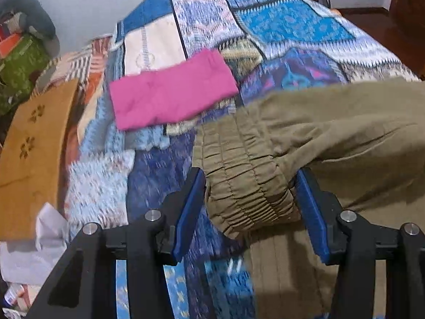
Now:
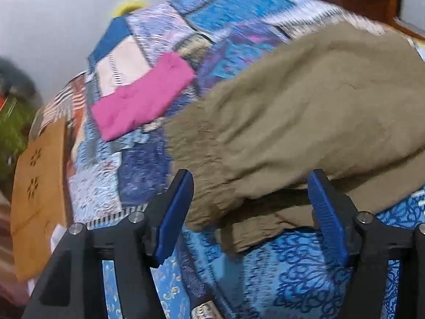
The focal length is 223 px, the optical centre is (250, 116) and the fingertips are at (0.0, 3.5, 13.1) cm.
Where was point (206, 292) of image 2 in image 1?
out of view
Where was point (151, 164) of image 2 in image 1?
[171, 181]
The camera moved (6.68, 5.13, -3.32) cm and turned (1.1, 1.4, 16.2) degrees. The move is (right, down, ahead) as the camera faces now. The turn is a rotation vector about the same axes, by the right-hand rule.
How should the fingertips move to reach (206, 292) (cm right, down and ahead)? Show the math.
In image 1: out of view, so can't triangulate
Depth by eye ≈ 14.5 cm
Right of the camera ≈ -3.8 cm
Down from the camera ≈ 15.1 cm
Offset = (right, down, depth) - fingertips = (-3.8, 15.1, 14.5) - (0.0, 3.5, 13.1) = (-3.8, 11.6, 1.4) cm
Between the fingers? no
